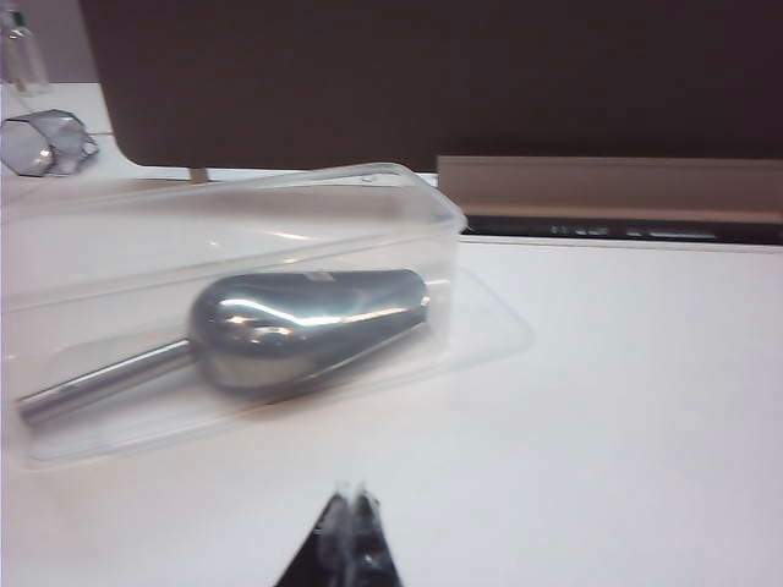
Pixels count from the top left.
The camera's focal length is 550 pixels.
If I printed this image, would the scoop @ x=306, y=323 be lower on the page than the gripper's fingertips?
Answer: No
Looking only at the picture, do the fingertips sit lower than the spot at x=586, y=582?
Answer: No
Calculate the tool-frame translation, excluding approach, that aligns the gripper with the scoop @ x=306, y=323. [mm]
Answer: Left: 55 millimeters and down: 121 millimeters
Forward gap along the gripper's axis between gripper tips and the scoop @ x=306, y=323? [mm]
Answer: 228 millimeters
